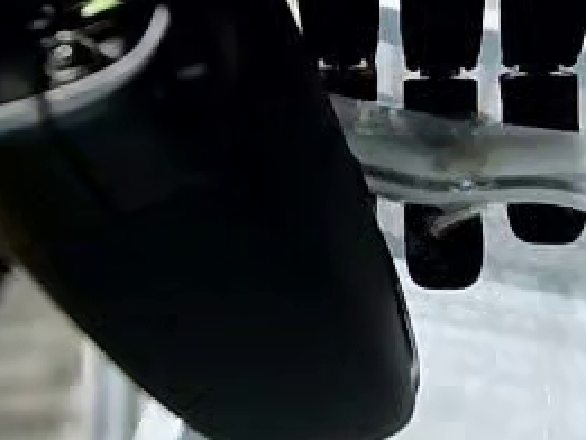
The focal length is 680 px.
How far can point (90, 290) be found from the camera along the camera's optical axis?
0.225ft

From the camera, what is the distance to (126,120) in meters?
0.06

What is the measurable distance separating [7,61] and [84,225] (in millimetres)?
15

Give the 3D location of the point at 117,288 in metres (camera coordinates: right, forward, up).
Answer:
(-0.016, 0.068, -0.006)

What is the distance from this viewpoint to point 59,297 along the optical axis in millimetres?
71

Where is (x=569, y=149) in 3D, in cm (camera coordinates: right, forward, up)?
(4.2, 9.9, 1.1)

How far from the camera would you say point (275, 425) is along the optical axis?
8.4 centimetres

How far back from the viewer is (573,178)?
0.10 metres

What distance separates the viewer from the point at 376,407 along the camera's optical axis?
8.5 cm

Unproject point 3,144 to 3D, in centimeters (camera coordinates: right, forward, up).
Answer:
(-2.3, 5.7, 0.6)

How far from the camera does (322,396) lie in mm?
81

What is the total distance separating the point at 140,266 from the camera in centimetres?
6.6

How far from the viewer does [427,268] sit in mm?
123
